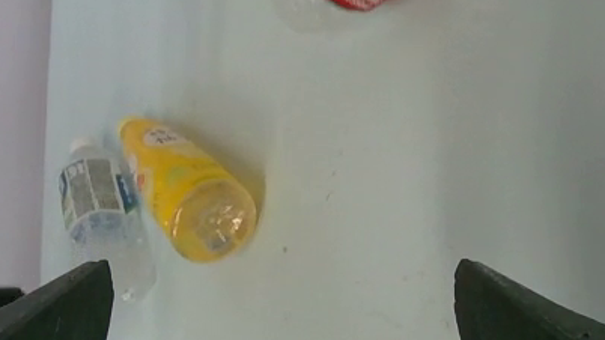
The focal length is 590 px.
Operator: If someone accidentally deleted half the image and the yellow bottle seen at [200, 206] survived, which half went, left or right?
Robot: right
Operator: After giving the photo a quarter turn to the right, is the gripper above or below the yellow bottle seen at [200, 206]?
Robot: below
